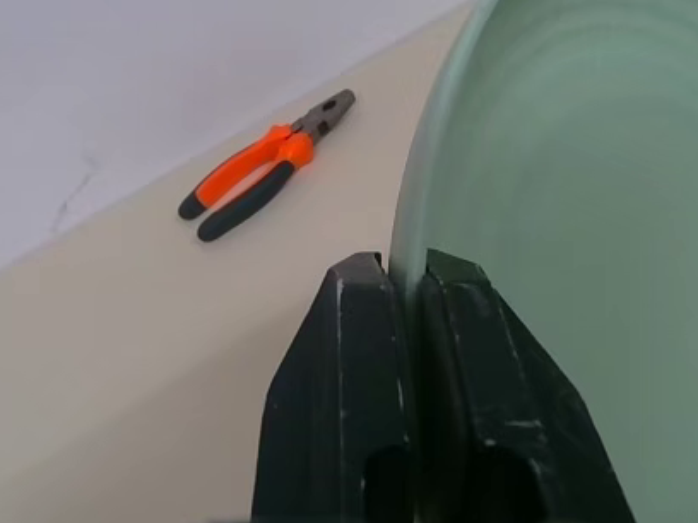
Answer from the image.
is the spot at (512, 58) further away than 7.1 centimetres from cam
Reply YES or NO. YES
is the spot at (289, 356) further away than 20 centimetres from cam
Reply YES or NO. NO
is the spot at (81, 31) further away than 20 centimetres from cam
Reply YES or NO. YES
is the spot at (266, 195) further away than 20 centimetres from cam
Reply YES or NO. YES
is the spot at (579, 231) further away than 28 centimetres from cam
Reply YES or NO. NO
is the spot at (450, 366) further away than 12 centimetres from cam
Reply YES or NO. NO
